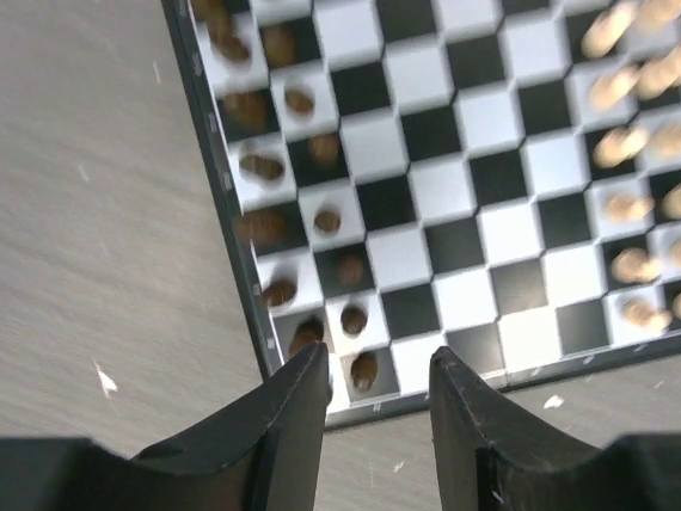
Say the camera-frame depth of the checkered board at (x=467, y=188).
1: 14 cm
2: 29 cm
2
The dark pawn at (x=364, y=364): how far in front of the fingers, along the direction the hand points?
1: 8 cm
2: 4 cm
1
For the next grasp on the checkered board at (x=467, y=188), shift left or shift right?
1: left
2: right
2
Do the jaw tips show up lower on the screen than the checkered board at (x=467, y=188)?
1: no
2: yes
2
